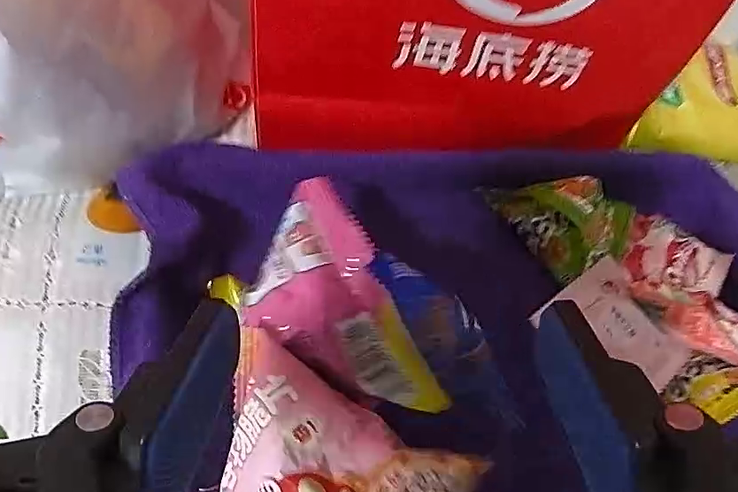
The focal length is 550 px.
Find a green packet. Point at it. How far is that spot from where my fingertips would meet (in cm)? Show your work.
Where the fingertips would meet: pixel (386, 311), depth: about 13.1 cm
Green packet: pixel (567, 223), depth: about 26.4 cm
Ahead = object depth - fingertip depth = 26.4 - 13.1 = 13.3 cm
Right of the fingertips: about 9.1 cm
Down from the fingertips: about -0.8 cm
Total distance = sqrt(ahead^2 + right^2 + down^2) = sqrt(13.3^2 + 9.1^2 + (-0.8)^2) = 16.1 cm
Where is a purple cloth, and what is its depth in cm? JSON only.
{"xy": [209, 207], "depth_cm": 24.6}
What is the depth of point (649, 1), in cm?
22.3
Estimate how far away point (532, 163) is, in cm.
28.9
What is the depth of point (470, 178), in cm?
28.7
